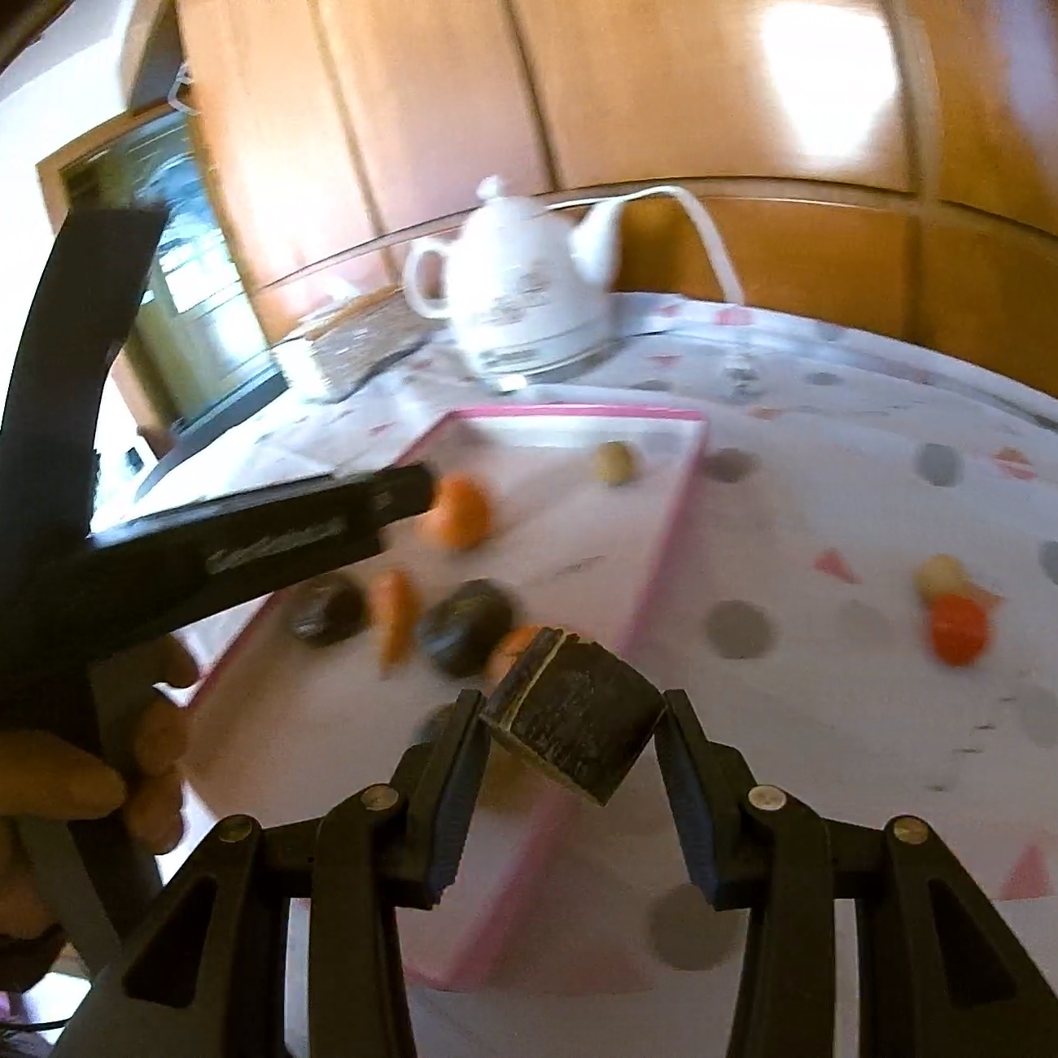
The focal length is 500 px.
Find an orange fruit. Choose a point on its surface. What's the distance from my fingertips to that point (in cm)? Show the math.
Where the fingertips would meet: at (573, 706), depth ≈ 12.9 cm
Orange fruit: at (457, 523), depth ≈ 26.1 cm
Forward = object depth - fingertip depth = 26.1 - 12.9 = 13.2 cm
Right of the fingertips ≈ -6.0 cm
Down from the fingertips ≈ -6.0 cm
Straight-line distance = √(forward² + right² + down²) = √(13.2² + (-6.0)² + (-6.0)²) = 15.7 cm
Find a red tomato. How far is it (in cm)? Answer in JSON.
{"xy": [959, 622], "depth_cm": 16.1}
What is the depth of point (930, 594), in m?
0.19
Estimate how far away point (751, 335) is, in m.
0.39
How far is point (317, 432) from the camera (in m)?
0.49
